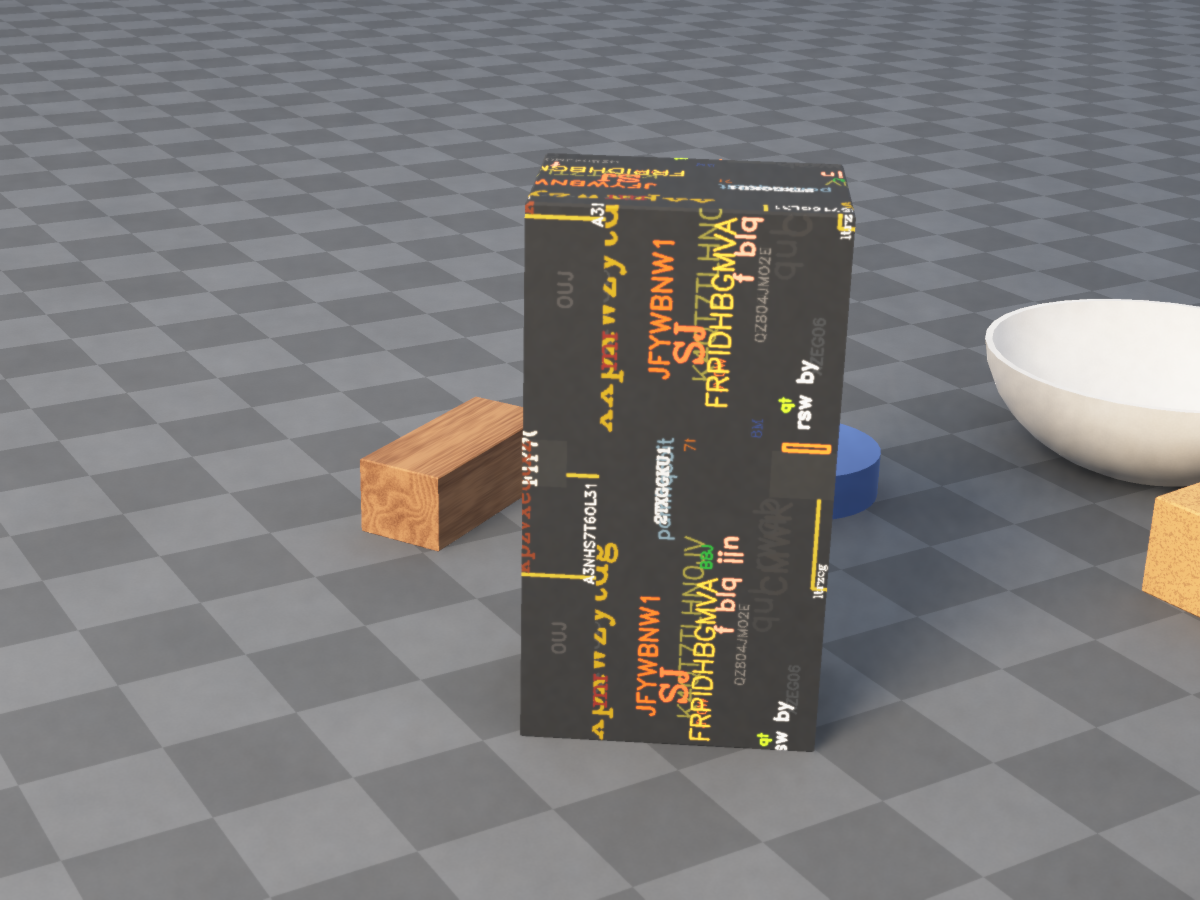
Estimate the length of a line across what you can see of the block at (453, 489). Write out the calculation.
Physical span ≈ 4.7 cm
Opposite edges: (420, 427), (474, 527)
Apparent span = √((474 − 420)² + (527 − 427)²) = 114 px
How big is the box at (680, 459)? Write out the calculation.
Physical span ≈ 18.1 cm
Opposite edges: (669, 743), (692, 159)
Apparent span = √((692 − 669)² + (743 − 159)²) = 584 px
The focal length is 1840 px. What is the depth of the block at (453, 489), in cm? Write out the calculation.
Distance = focal length × physical span ÷ apparent span = 1840 × 4.7 ÷ 114 = 75.9 cm
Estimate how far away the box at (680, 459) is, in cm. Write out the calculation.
Distance = focal length × physical span ÷ apparent span = 1840 × 18.1 ÷ 584 = 57.0 cm
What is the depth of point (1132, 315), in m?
0.862
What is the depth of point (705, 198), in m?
0.524
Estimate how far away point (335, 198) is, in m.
1.198
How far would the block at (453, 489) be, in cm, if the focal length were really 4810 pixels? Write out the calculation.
Distance = focal length × physical span ÷ apparent span = 4810 × 4.7 ÷ 114 = 198.3 cm
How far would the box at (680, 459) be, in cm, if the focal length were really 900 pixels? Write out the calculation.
Distance = focal length × physical span ÷ apparent span = 900 × 18.1 ÷ 584 = 27.9 cm
